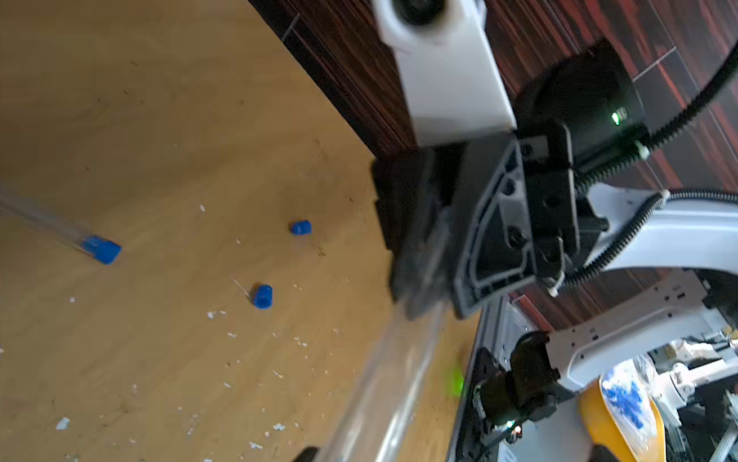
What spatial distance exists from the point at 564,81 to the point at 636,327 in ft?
1.076

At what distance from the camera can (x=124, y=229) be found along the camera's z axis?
0.375 m

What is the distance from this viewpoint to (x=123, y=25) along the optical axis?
19.73 inches

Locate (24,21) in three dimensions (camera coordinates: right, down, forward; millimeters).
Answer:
(-300, -175, 426)

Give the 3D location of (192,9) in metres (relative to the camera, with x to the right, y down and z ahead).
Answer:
(-0.232, -0.283, 0.601)

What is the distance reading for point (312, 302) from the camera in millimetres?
460

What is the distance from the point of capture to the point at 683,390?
89.3cm

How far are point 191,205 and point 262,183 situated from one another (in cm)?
9.8

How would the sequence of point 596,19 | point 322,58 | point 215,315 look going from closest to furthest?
point 215,315 < point 596,19 < point 322,58

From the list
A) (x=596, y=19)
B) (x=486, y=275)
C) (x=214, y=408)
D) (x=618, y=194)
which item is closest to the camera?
(x=486, y=275)

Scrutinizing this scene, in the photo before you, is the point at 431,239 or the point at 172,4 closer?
the point at 431,239

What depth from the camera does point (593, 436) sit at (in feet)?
2.234

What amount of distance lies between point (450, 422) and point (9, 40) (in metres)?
0.581

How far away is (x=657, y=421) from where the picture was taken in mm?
763

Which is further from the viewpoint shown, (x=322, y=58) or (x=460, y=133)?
(x=322, y=58)

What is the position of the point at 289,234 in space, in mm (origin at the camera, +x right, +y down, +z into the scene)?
(-90, 6, 493)

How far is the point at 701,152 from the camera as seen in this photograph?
53.6cm

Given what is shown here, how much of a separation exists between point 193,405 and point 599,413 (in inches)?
27.80

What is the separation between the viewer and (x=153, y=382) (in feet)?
1.066

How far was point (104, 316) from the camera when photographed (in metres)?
0.331

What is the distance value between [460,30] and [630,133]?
0.419ft

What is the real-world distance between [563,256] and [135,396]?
1.033 ft

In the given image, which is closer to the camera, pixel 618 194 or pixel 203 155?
pixel 618 194
